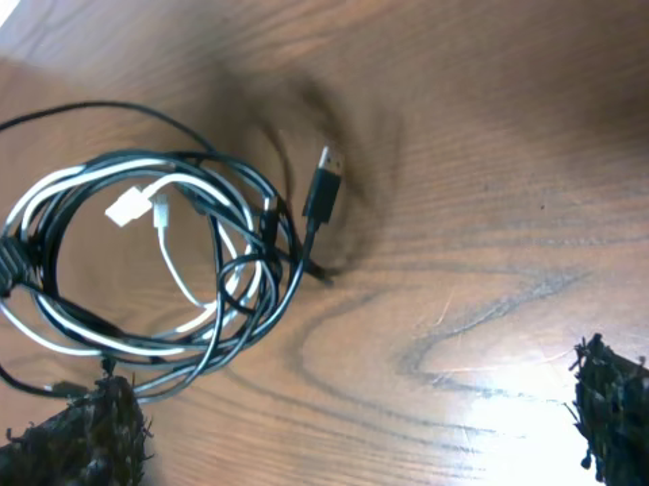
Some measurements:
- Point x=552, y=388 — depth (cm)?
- 21.1 cm or so.
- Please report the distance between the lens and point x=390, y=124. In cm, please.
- 27.2 cm from the camera.
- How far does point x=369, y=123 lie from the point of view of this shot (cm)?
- Somewhere near 28.2 cm.
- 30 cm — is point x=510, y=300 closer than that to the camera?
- Yes.
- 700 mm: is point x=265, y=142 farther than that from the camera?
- No.
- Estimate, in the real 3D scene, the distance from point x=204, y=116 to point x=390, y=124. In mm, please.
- 195 mm
